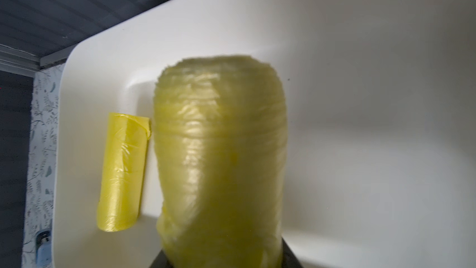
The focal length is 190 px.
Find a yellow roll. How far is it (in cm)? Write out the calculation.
Pixel: (129, 129)
Opposite edges: (116, 231), (130, 115)
Apparent size = √((130 - 116)² + (231 - 115)²) = 117 px
Actual size ≈ 12.4 cm
Distance from the camera = focal length × actual size / apparent size = 190 × 12.4 / 117 = 20.1 cm
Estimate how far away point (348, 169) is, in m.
0.142
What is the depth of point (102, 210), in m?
0.214
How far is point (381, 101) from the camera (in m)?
0.133
